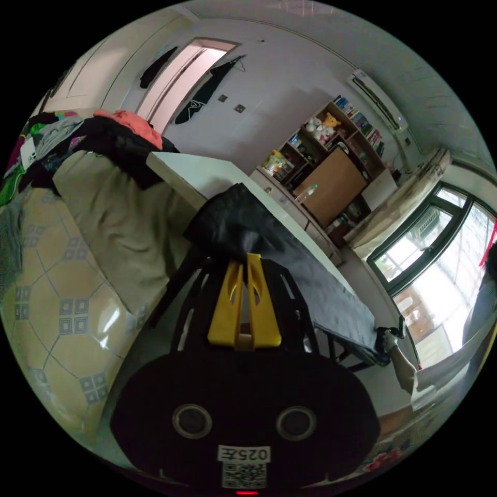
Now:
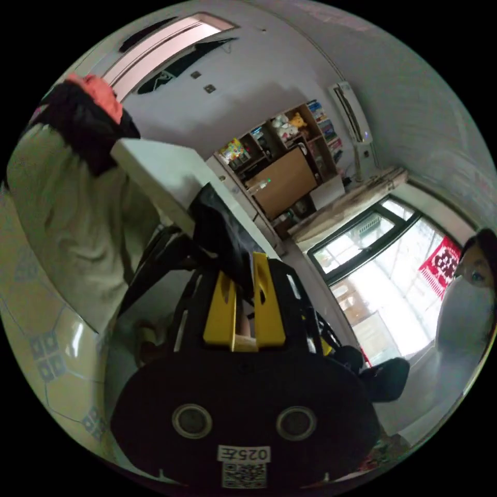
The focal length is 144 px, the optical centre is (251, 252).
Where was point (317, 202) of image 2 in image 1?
[371, 202]
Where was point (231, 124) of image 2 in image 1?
[268, 138]
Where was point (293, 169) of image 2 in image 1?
[339, 170]
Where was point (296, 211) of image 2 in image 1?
[350, 215]
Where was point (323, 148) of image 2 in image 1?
[364, 143]
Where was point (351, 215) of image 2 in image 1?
[407, 212]
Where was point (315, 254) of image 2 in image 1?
[376, 262]
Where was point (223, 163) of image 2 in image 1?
[267, 175]
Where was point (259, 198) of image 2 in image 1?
[308, 206]
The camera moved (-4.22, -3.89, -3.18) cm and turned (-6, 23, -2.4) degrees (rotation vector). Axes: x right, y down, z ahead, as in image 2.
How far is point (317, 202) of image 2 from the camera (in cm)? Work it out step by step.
In image 1: (371, 202)
Lens distortion: too large to triangulate
Depth ≈ 178.4 cm
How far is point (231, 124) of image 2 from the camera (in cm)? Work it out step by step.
In image 1: (268, 138)
Lens distortion: too large to triangulate
Depth ≈ 134.7 cm
